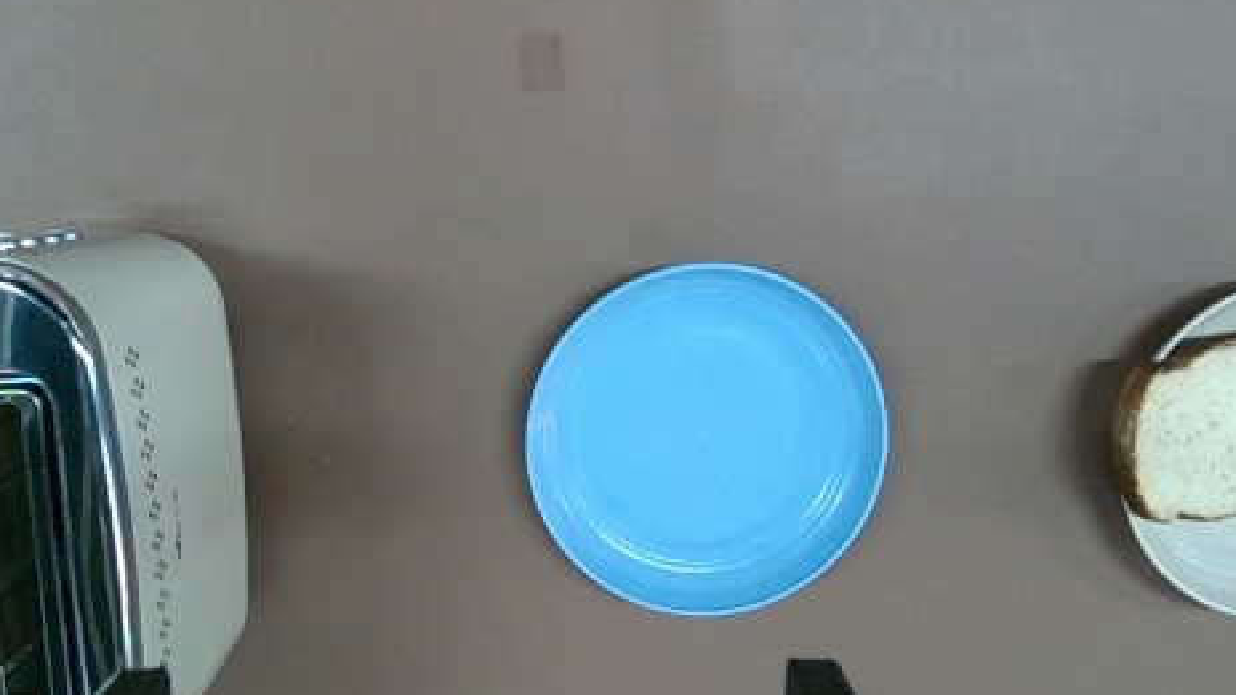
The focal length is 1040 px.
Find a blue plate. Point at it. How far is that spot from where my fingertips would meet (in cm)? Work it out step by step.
Where the fingertips would meet: pixel (487, 683), depth ≈ 16.4 cm
Blue plate: pixel (707, 430), depth ≈ 57.8 cm
Ahead = object depth - fingertip depth = 57.8 - 16.4 = 41.4 cm
Right of the fingertips ≈ 9.7 cm
Down from the fingertips ≈ 1.4 cm
Total distance = sqrt(ahead^2 + right^2 + down^2) = sqrt(41.4^2 + 9.7^2 + 1.4^2) = 42.5 cm
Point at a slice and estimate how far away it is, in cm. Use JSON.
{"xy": [1226, 427], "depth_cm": 55.9}
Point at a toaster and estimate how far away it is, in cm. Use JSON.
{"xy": [43, 374], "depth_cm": 38.9}
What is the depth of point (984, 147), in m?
0.57
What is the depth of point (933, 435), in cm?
58.9
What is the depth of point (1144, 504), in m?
0.55
